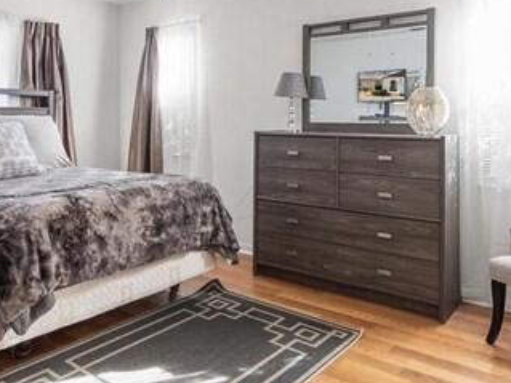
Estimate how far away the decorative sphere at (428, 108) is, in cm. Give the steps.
Edges: (427, 85), (427, 137)
Physical span ~ 33.9 cm
Apparent span = 137 - 85 = 52 px
Focal length ~ 490 px
Depth = focal length * physical span / apparent span = 490 * 33.9 / 52 = 319.4 cm
